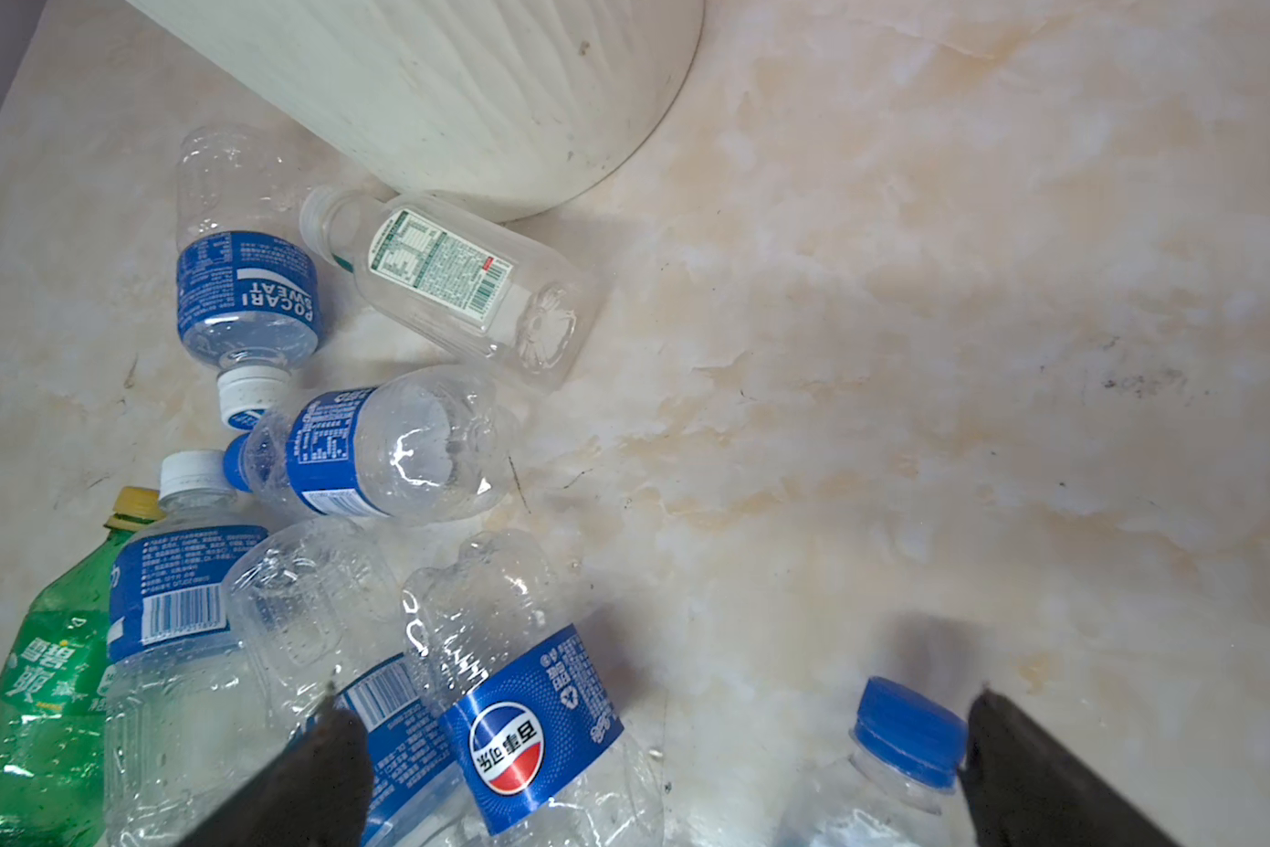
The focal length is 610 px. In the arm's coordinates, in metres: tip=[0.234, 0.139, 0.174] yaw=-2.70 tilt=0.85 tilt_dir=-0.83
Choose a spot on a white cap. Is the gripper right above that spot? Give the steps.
White cap: at (255, 385)
Going straight down, the gripper lands at: (789, 656)
Offset right in the image ≈ -0.249 m
Offset up in the image ≈ 0.118 m
Image right, in the arm's axes = (cos(yaw), sin(yaw)) = (cos(-2.70), sin(-2.70)) = (-0.904, -0.427)
Image up, in the arm's axes = (-sin(yaw), cos(yaw)) = (0.427, -0.904)
Move = offset right × image right + offset up × image up = -0.249 × (-0.904, -0.427) + 0.118 × (0.427, -0.904) = (0.275, 0.000) m
New position = tip + move = (0.234, 0.139) + (0.275, 0.000) = (0.509, 0.139) m
Distance to move = √(0.275² + 0.000²) = 0.275 m
Lined up (within 0.02 m)? 0.275 ≥ 0.02, so no
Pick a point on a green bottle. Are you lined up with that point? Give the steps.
Green bottle: at (29, 788)
Going straight down, the gripper lands at: (789, 656)
Offset right in the image ≈ -0.333 m
Offset up in the image ≈ -0.053 m
Image right, in the arm's axes = (cos(yaw), sin(yaw)) = (cos(-2.70), sin(-2.70)) = (-0.904, -0.427)
Image up, in the arm's axes = (-sin(yaw), cos(yaw)) = (0.427, -0.904)
Move = offset right × image right + offset up × image up = -0.333 × (-0.904, -0.427) + (-0.053) × (0.427, -0.904) = (0.278, 0.190) m
New position = tip + move = (0.234, 0.139) + (0.278, 0.190) = (0.512, 0.329) m
Distance to move = √(0.278² + 0.190²) = 0.337 m
Lined up (within 0.02 m)? 0.337 ≥ 0.02, so no
